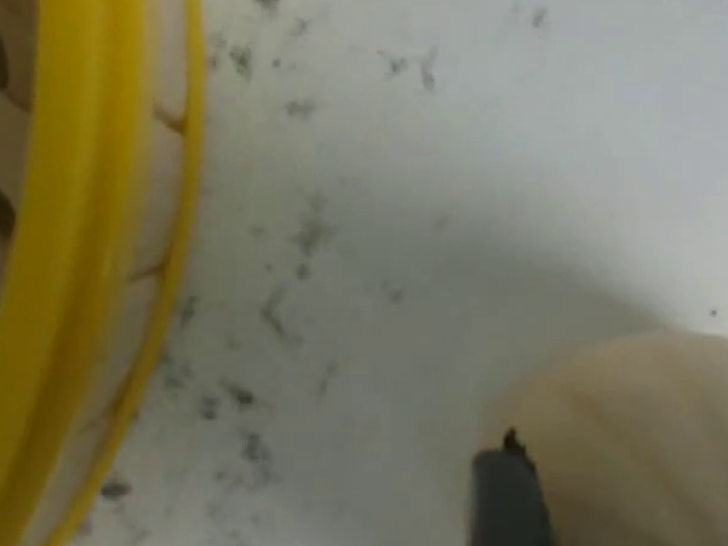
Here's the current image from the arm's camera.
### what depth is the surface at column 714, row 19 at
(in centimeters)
15.7

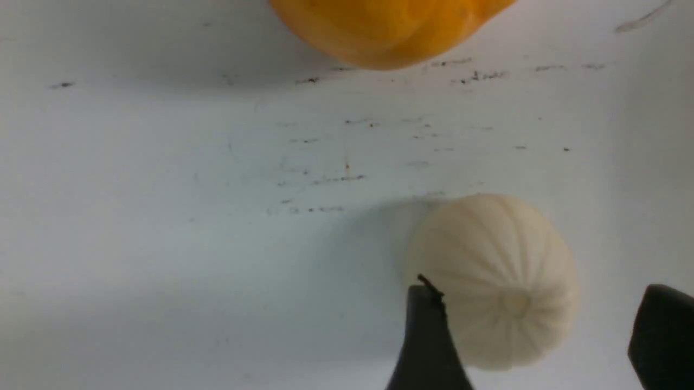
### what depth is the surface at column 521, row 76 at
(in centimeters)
17.0

